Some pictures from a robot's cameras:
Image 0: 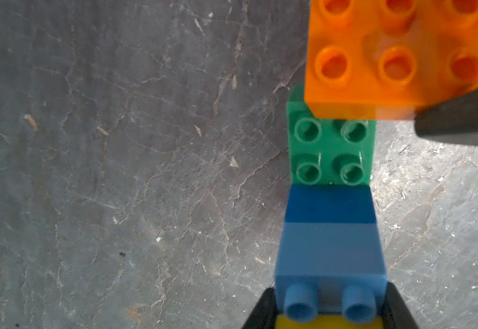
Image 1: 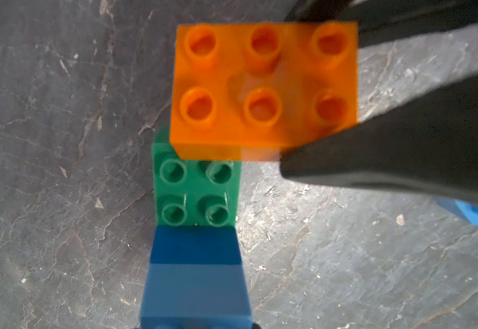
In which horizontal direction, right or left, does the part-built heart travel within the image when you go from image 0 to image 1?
left
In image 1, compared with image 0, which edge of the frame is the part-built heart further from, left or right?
right
